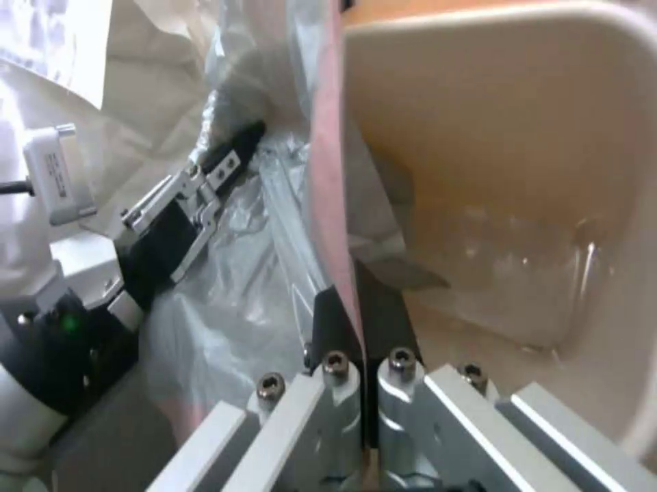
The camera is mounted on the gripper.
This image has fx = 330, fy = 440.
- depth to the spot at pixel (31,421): 18.5 cm
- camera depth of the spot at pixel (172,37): 36.7 cm
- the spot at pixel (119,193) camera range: 40.5 cm
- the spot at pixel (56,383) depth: 19.2 cm
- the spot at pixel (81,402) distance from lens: 20.7 cm
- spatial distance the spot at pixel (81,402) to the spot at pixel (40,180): 10.4 cm
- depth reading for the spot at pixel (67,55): 32.6 cm
